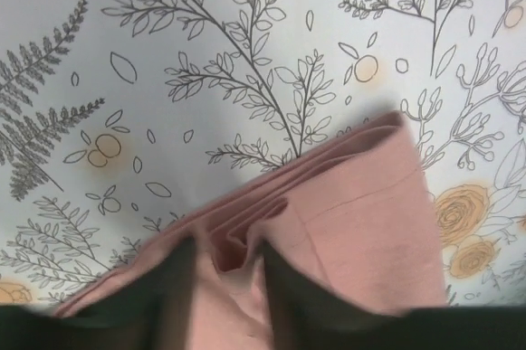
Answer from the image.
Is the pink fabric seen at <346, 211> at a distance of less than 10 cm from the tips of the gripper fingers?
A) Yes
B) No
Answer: A)
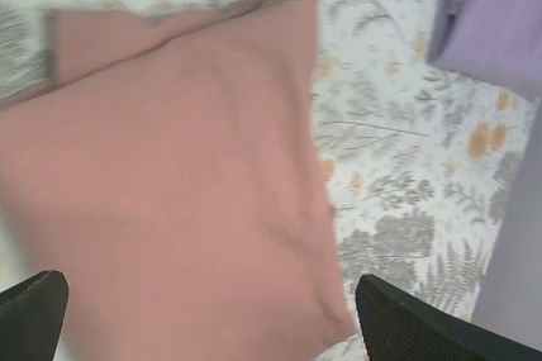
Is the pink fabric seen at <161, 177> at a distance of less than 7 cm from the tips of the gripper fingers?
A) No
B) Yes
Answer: A)
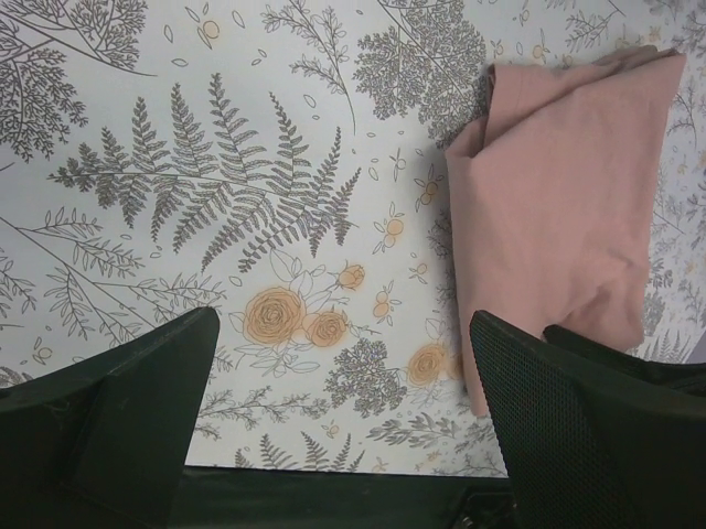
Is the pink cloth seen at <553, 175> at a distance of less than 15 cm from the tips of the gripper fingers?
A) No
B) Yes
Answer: A)
